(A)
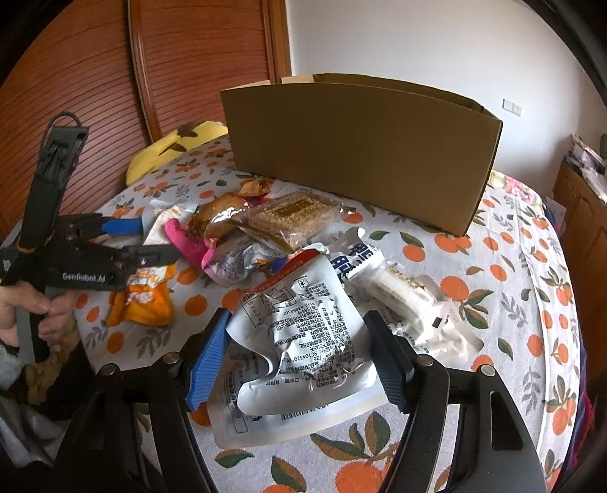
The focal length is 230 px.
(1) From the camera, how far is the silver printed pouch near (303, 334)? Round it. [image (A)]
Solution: 10 cm.
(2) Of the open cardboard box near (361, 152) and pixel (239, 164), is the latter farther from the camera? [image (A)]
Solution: Yes.
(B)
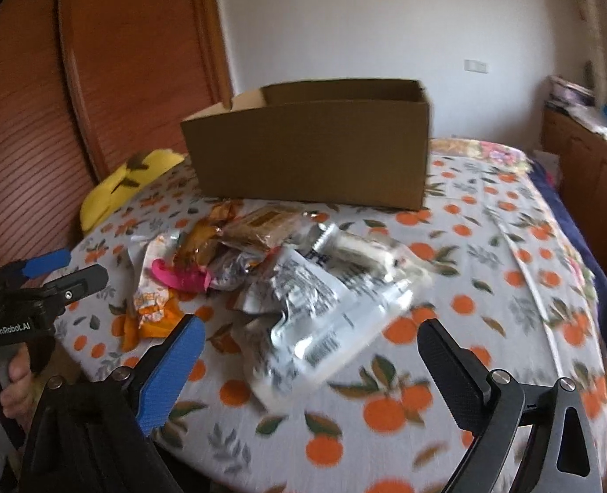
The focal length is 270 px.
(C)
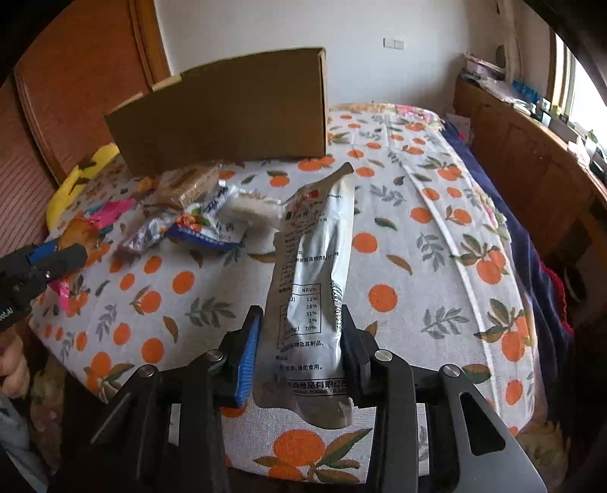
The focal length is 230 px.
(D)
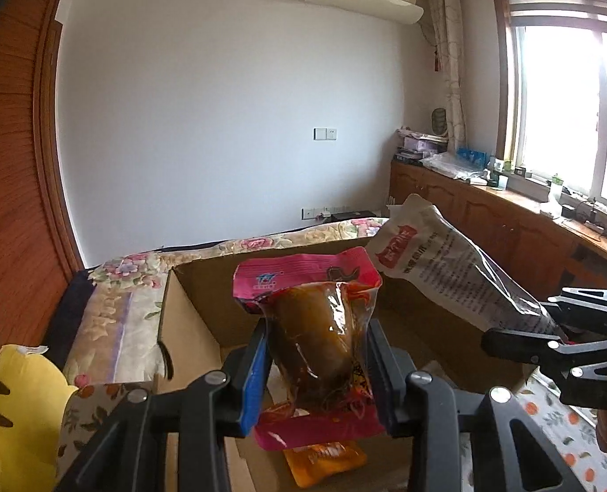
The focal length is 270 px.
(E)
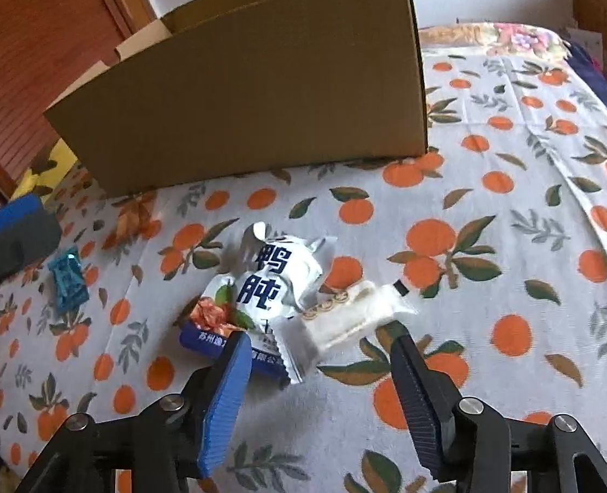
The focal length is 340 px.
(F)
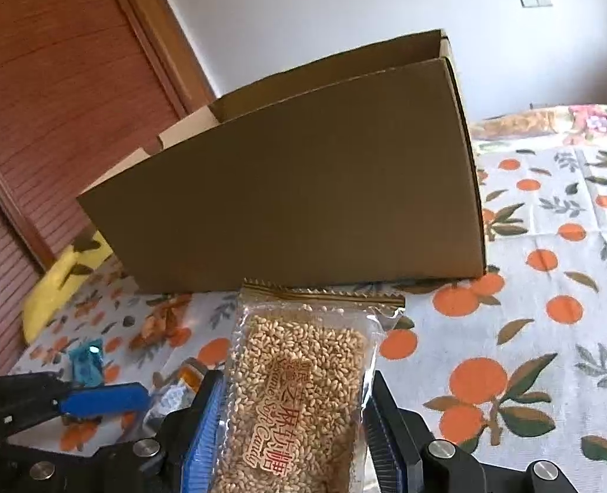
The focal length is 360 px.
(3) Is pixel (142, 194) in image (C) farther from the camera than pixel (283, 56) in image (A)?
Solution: No.
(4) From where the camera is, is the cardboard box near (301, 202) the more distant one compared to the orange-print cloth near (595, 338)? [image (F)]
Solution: Yes.
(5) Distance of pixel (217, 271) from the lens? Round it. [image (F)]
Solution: 27 cm.
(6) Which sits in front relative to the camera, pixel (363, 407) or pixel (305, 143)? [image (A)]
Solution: Pixel (363, 407).
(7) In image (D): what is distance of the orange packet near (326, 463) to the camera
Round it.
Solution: 17 cm.
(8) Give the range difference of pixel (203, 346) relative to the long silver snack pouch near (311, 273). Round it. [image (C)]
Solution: 3 cm.
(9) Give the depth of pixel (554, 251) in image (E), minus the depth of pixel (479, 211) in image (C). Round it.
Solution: -4 cm.
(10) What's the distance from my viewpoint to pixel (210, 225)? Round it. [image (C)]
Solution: 18 cm.
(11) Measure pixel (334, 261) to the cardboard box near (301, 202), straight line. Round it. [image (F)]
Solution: 4 cm.
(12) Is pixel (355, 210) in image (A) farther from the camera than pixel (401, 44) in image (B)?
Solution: No.
